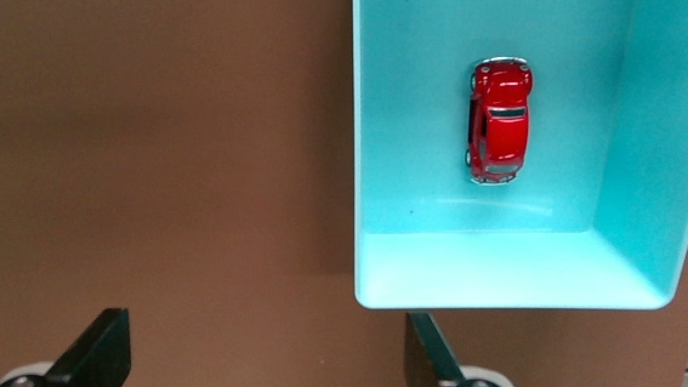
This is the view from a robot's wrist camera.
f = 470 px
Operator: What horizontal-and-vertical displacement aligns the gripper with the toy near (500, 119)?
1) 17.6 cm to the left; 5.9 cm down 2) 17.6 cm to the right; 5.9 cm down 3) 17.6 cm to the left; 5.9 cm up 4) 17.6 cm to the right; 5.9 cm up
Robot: 4) 17.6 cm to the right; 5.9 cm up
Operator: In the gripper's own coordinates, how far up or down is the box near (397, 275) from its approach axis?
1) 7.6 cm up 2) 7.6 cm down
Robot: 2) 7.6 cm down
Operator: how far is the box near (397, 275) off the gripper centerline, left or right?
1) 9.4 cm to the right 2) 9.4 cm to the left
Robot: 1) 9.4 cm to the right
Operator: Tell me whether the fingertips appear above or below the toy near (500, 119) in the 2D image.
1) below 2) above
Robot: 1) below
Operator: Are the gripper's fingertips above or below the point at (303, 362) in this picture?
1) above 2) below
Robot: 1) above
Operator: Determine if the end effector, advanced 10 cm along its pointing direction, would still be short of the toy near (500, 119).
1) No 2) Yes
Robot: 2) Yes
